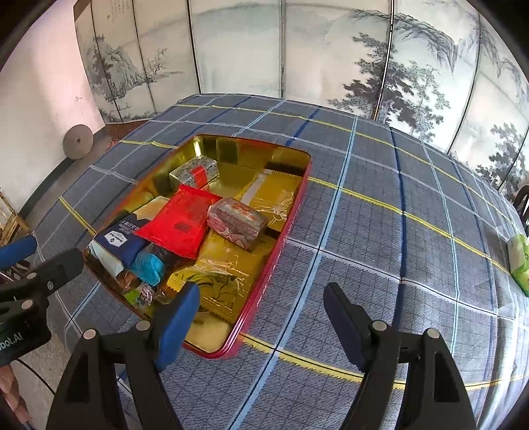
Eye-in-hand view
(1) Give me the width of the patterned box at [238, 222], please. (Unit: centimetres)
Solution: Somewhere near 3.7 centimetres.
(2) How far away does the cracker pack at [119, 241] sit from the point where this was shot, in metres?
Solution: The camera is 0.162 metres from the cracker pack at [119, 241].
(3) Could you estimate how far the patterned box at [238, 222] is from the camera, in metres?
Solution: Approximately 0.172 metres.
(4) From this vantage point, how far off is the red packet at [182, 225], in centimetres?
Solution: 17.7 centimetres or so.
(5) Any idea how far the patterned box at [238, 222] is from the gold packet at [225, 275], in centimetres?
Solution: The distance is about 4.6 centimetres.
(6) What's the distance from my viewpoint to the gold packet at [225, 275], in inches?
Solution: Somewhere near 6.2 inches.
